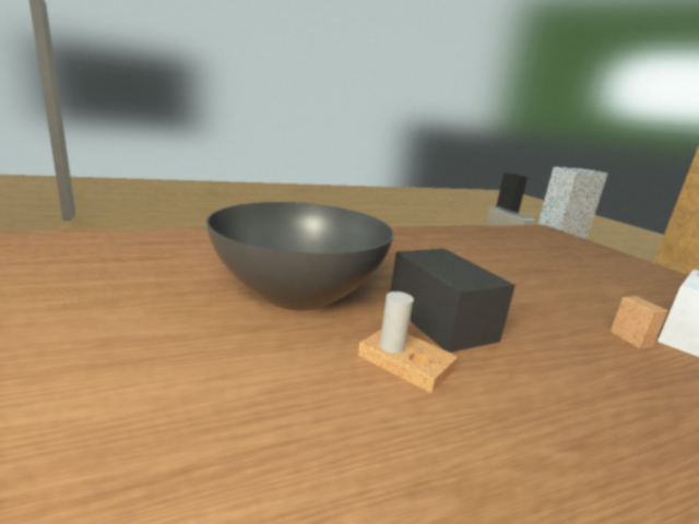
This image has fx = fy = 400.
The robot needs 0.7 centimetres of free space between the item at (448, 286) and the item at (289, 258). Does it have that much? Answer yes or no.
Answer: Yes.
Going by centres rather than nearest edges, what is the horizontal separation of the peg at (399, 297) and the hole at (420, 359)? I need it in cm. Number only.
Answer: 3.2
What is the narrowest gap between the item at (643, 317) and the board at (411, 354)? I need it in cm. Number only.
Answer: 25.3
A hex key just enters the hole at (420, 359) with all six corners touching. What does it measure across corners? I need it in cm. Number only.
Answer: 2.2
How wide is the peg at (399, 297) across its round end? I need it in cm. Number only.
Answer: 2.6
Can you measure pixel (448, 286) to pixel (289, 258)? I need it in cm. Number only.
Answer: 16.6
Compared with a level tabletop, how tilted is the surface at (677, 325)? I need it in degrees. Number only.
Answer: 90
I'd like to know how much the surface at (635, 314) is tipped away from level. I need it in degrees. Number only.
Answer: 90
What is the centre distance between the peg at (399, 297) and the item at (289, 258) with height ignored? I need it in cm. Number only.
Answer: 17.4
